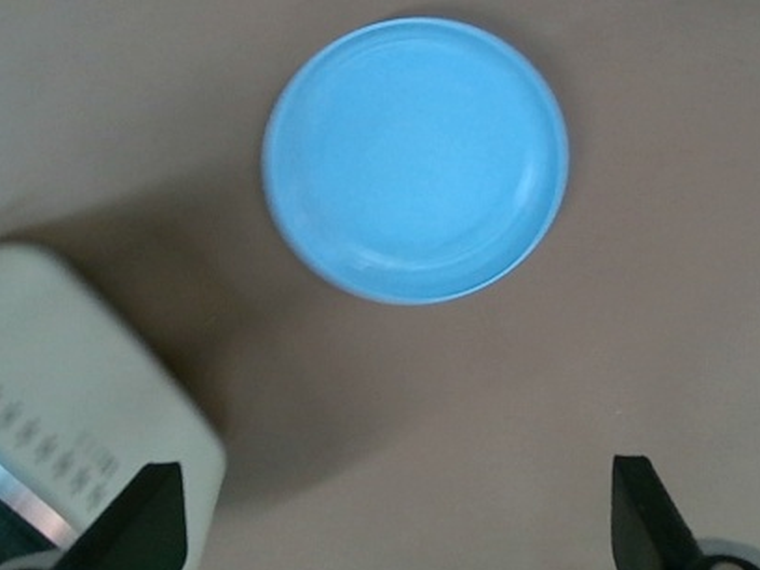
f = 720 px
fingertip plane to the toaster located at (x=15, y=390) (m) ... 0.217
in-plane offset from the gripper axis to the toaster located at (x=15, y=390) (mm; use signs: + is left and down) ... [224, 59]
